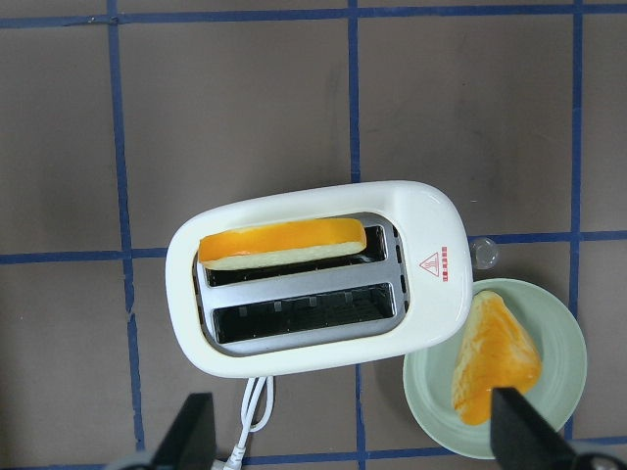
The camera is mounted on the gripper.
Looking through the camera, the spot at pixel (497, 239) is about 49 cm away.
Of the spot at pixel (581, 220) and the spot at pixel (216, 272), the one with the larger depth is the spot at pixel (581, 220).
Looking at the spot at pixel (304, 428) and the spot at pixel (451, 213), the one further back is the spot at pixel (304, 428).
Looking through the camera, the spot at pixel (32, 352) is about 49 cm away.
